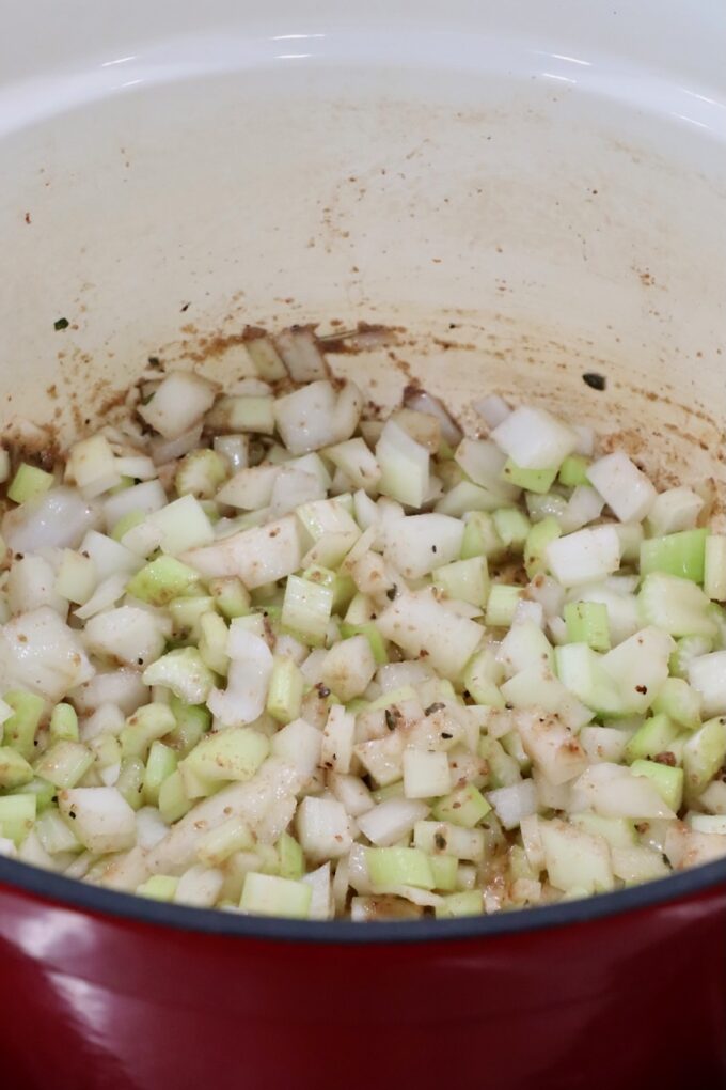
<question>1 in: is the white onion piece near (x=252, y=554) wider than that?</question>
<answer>Nope</answer>
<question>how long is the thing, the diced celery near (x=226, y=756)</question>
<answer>Somewhere around 0.7 in.</answer>
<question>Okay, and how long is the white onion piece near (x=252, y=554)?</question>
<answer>Looks like 1.0 in.</answer>
